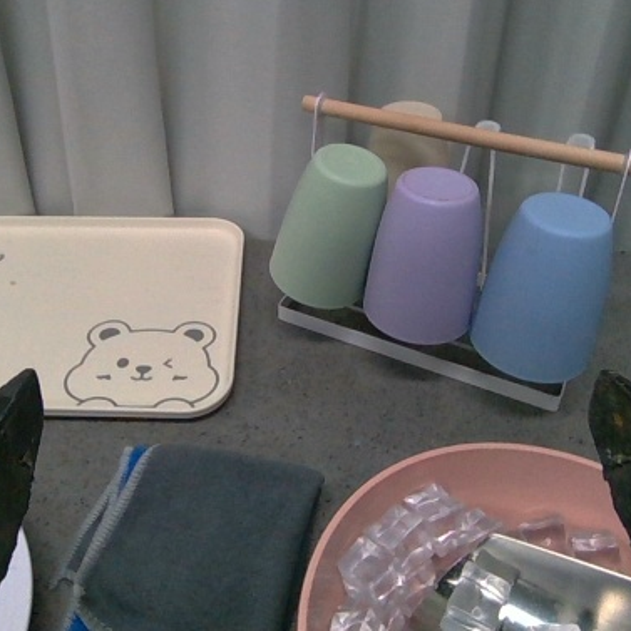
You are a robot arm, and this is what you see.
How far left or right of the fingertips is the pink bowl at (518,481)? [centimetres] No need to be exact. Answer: The sideways correction needed to align the end effector with the pink bowl at (518,481) is 12cm right.
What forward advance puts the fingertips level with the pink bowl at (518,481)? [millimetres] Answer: The axial distance from the jaws to the pink bowl at (518,481) is 147mm.
